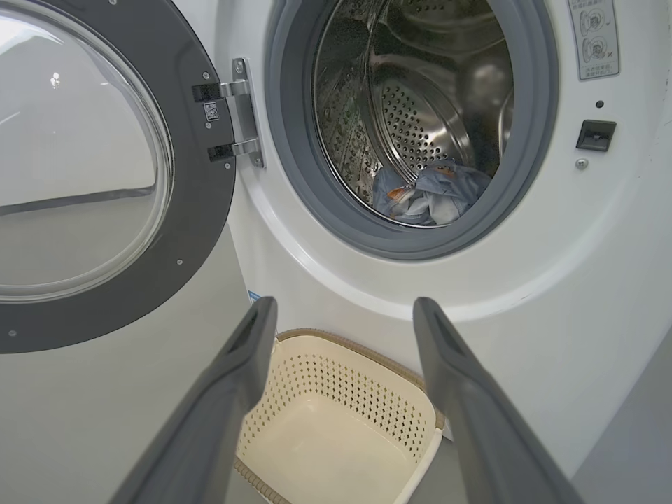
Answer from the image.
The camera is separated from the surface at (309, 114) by 45.6 cm.
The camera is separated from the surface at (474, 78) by 56.5 cm.
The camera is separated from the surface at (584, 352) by 30.2 cm.
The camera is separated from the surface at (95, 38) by 32.3 cm.
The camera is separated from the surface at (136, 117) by 36.2 cm.
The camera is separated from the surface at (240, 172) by 49.6 cm.
